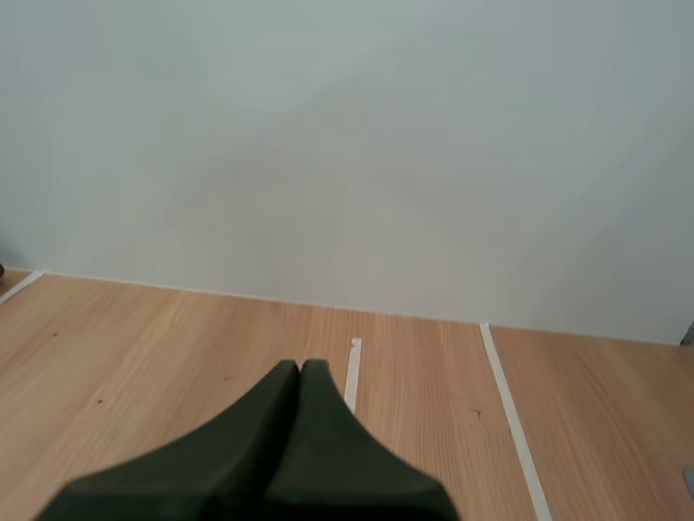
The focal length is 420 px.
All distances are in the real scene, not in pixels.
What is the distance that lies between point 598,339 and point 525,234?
18.4cm

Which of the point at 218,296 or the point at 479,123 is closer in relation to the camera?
the point at 479,123

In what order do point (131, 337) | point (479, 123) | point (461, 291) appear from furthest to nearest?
point (461, 291) → point (131, 337) → point (479, 123)

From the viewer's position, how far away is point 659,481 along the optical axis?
0.368 meters

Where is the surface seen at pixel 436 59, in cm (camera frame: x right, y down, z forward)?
(8.2, -20.0, 40.7)

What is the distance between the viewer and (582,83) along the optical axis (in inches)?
15.99

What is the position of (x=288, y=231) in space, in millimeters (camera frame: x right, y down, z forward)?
(-77, -40, 514)

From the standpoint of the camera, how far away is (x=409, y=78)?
1.369 feet

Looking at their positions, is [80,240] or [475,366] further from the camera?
[80,240]

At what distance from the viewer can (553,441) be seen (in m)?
0.397

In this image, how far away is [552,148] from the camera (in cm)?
43.8

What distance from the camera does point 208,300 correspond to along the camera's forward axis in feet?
1.808

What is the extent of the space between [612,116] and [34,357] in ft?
2.119

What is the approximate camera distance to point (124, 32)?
1.367 ft

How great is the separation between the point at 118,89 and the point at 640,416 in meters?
0.648

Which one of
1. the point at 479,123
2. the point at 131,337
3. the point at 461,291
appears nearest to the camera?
the point at 479,123

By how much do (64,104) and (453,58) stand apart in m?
0.419

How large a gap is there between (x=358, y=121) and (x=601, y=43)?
23.9 centimetres

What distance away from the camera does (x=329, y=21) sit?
1.306ft

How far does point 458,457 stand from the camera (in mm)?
373

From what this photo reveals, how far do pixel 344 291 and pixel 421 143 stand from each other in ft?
0.688

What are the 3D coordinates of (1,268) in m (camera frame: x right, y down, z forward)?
(-0.473, 0.006, 0.562)

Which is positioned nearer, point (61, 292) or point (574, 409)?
point (574, 409)
